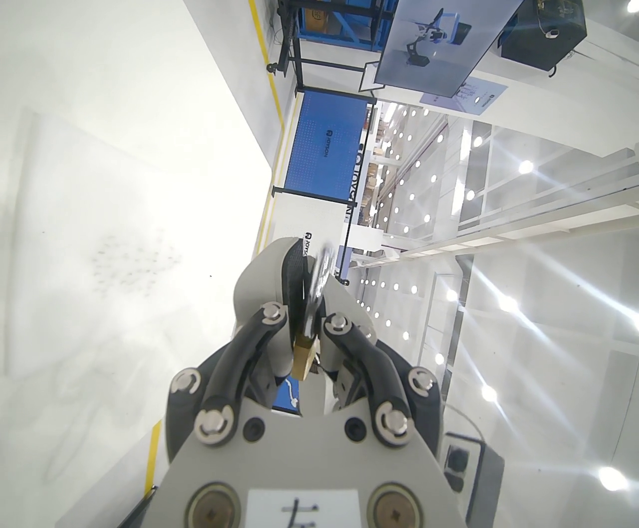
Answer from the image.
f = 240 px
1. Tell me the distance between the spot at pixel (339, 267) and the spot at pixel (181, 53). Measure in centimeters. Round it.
321 centimeters.
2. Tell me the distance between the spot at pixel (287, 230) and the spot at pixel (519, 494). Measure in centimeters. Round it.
774 centimeters.
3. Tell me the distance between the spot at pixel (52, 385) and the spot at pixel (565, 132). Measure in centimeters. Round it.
501 centimeters.
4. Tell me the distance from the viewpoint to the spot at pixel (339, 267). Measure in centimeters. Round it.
341 centimeters.
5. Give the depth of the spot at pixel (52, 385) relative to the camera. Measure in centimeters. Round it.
20 centimeters.
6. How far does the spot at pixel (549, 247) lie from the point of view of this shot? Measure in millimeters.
5541 millimeters.
